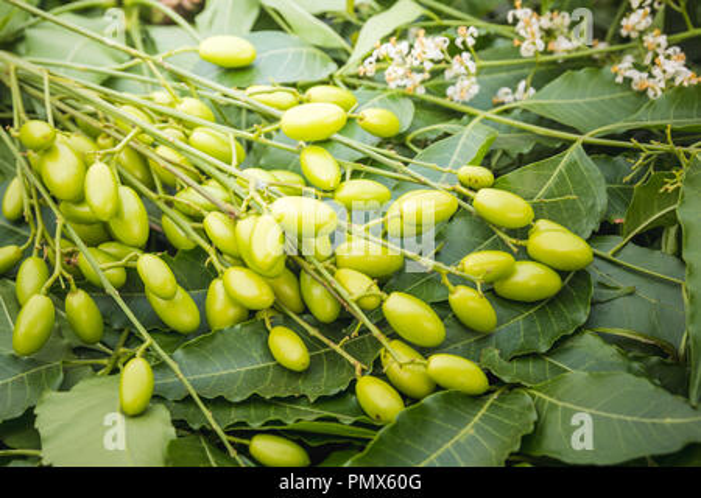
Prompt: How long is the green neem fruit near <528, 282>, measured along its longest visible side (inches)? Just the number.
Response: 0.6

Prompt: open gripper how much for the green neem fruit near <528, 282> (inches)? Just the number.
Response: 0.4

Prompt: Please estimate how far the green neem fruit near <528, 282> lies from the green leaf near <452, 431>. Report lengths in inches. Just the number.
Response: 1.7

